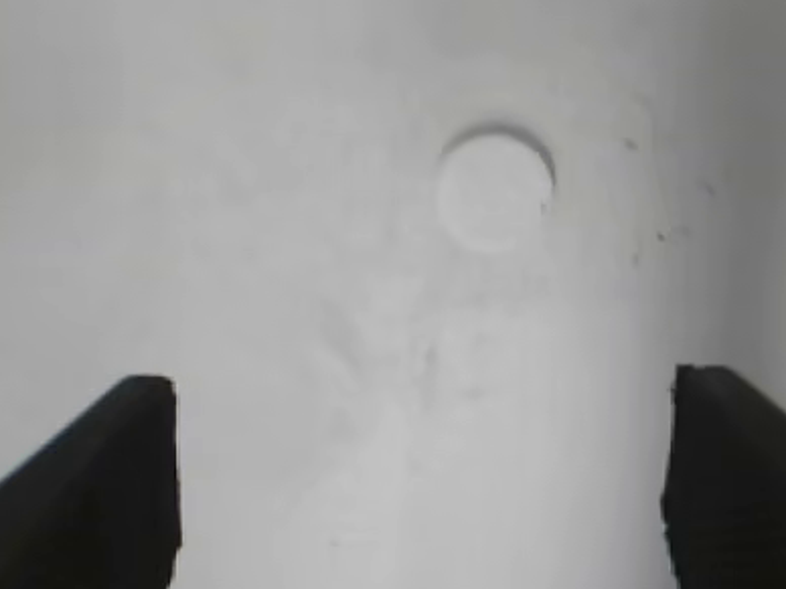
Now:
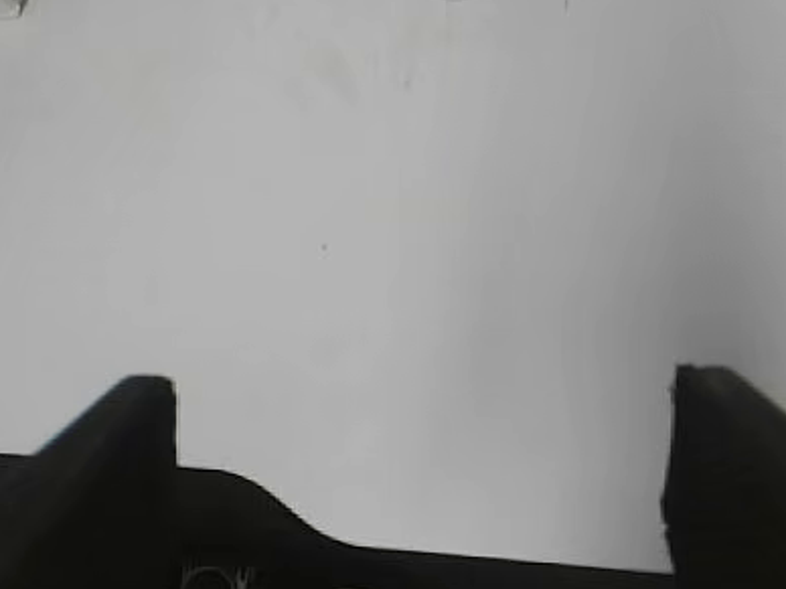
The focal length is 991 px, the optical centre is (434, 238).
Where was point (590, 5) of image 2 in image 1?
[668, 265]
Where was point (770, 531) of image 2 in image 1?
on the gripper
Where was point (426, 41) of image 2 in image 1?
[455, 303]
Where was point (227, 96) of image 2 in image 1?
[209, 364]
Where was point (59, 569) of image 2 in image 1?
on the gripper
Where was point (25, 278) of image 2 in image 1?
out of view
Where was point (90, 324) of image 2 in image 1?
out of view
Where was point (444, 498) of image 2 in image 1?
out of view
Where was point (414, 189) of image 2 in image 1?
[444, 486]
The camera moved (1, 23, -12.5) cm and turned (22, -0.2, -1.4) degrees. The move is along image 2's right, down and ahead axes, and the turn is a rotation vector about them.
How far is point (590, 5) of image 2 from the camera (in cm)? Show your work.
In image 1: (668, 265)
Lens distortion: small
Corrected for the turn = (668, 265) rotated by (-22, 0.2, 1.4) degrees = (688, 677)
Parallax in y = 677 - 5 = 672 px
Pixels from centre = 677 - 238 = 439 px
Depth = (focal length * move down - pixels from centre * move ahead) / parallax = (991 * 23 - 439 * (-12.5)) / 672 = (22793 - (-5487.5)) / 672 = 28280.5 / 672 = 42.1 cm
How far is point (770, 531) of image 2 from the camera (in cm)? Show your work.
In image 1: it moves with the camera, so can't triangulate
Estimated depth: about 9.1 cm
